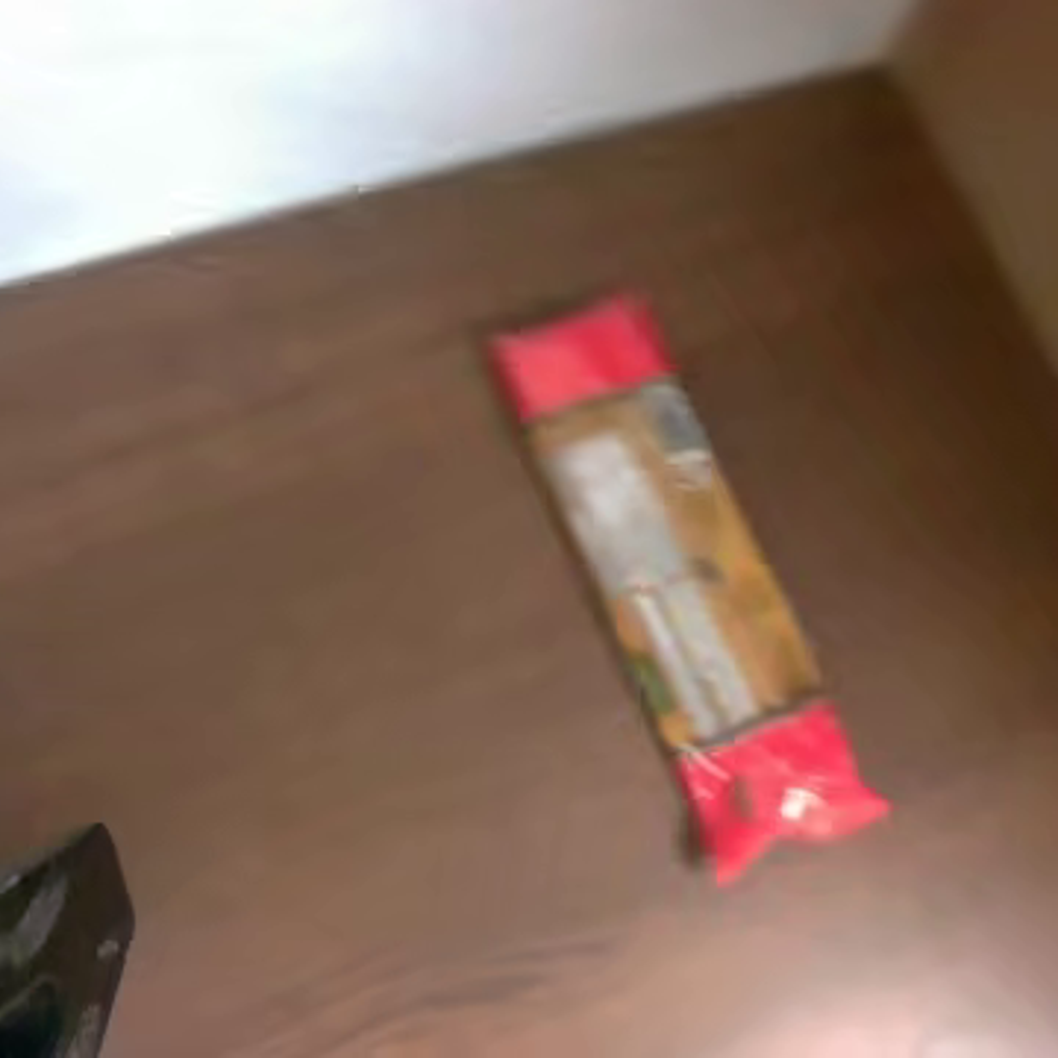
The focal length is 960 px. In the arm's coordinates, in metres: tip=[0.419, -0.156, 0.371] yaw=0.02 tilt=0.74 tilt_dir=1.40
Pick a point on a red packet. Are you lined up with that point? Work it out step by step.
Red packet: pixel (686, 624)
Spot straight below the gripper: (500, 831)
Gap right in the picture ≈ 0.084 m
Gap up in the picture ≈ 0.096 m
Picture right, in the arm's axes = (cos(yaw), sin(yaw)) = (cos(0.02), sin(0.02)) = (1.000, 0.020)
Picture up, in the arm's axes = (-sin(yaw), cos(yaw)) = (-0.020, 1.000)
Move = gap right · picture right + gap up · picture up = 0.084 · (1.000, 0.020) + 0.096 · (-0.020, 1.000) = (0.082, 0.098) m
Target = tip + move = (0.419, -0.156) + (0.082, 0.098) = (0.501, -0.058) m
Length of the move = √(0.082² + 0.098²) = 0.128 m
Lined up (within 0.02 m)? 0.128 ≥ 0.02, so no
